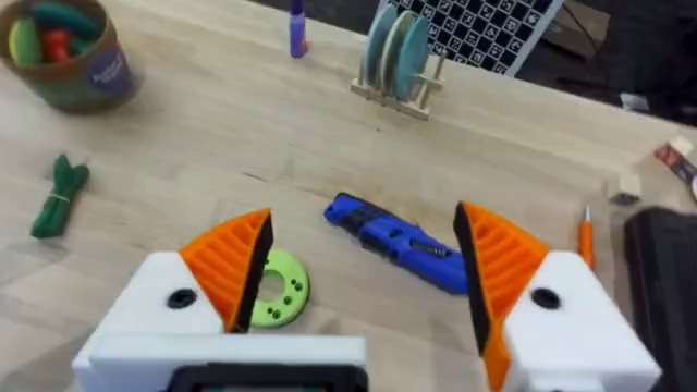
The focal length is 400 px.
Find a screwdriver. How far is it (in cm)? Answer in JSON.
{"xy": [586, 223], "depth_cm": 53.2}
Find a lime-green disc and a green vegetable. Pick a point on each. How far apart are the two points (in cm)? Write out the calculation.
Lime-green disc: pixel (274, 311), depth ≈ 44.1 cm
Green vegetable: pixel (71, 178), depth ≈ 49.6 cm
Offset across the image ≈ 30.5 cm
Depth offset = 49.6 - 44.1 = 5.5 cm
Total distance = sqrt(offset across the image^2 + depth offset^2) = sqrt(30.5^2 + 5.5^2) = 31.0 cm
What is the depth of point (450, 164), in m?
0.570
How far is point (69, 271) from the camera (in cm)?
46.2
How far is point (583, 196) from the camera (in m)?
0.563
